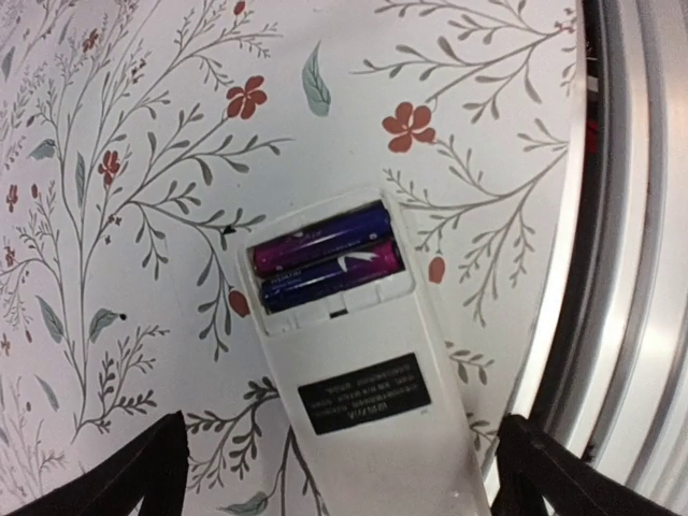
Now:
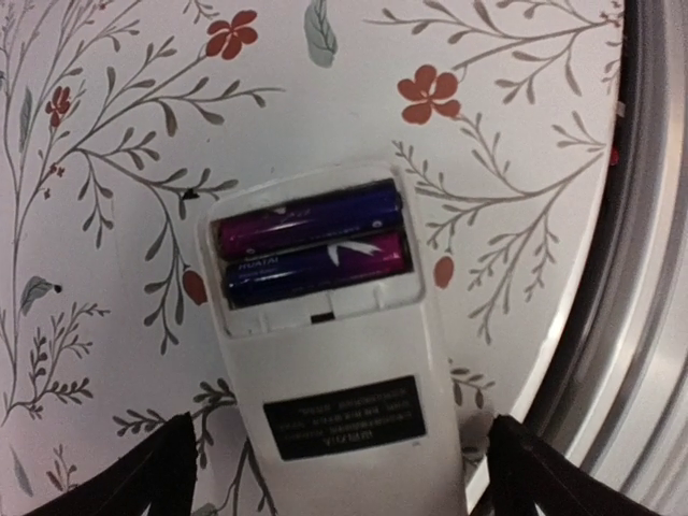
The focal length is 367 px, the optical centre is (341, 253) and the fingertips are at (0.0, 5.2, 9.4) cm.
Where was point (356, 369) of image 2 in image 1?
[368, 351]
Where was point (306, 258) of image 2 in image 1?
[322, 269]
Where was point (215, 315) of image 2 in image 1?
[256, 320]
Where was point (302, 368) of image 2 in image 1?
[325, 354]
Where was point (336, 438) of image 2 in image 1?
[358, 412]
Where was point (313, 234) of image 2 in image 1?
[325, 250]
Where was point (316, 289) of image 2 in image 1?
[332, 292]
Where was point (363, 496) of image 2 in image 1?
[384, 463]
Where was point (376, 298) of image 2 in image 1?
[378, 293]
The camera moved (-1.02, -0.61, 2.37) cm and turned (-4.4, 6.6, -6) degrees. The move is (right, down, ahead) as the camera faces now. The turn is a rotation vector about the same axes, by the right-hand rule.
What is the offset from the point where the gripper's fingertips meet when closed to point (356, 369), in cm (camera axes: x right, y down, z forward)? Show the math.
Same point in image 1: (368, 351)
Lens distortion: small
Corrected for the turn = (368, 351) rotated by (4.4, -6.6, 6) degrees = (317, 321)
Disparity in y = 321 - 369 = -48 px
Pixels from centre = 321 - 253 = 68 px
Depth = (focal length · move down - pixels from centre · move ahead) / disparity = (367 · (-0.61) - 68 · 2.37) / (-48) = (-223.87 - 161.16) / (-48) = -385.03 / (-48) = 8.0 cm
Right of the camera = (x - centre x) · depth / focal length = (356 - 341) · 8.0 / 367 = 0.3 cm
Down from the camera = (y - centre y) · depth / focal length = (369 - 253) · 8.0 / 367 = 2.5 cm
From the fingertips = (right, down, depth) - fingertips = (0.3, 2.5, 8.0) - (0.0, 5.2, 9.4) = (0.3, -2.7, -1.4) cm
Between the fingers? no
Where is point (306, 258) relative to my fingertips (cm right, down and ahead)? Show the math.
Same point in image 1: (322, 269)
Lens distortion: small
Corrected for the turn = (322, 269) rotated by (4.4, -6.6, 6) degrees = (279, 237)
Disparity in x = 279 - 306 = -27 px
Pixels from centre = 279 - 341 = -62 px
Depth = (focal length · move right - pixels from centre · move ahead) / disparity = (367 · (-1.02) - (-62) · 2.37) / (-27) = (-374.34 - (-146.94)) / (-27) = -227.4 / (-27) = 8.4 cm
Right of the camera = (x - centre x) · depth / focal length = (306 - 341) · 8.4 / 367 = -0.8 cm
Down from the camera = (y - centre y) · depth / focal length = (258 - 253) · 8.4 / 367 = 0.1 cm
From the fingertips = (right, down, depth) - fingertips = (-0.8, 0.1, 8.4) - (0.0, 5.2, 9.4) = (-0.8, -5.1, -1.0) cm
Between the fingers? no
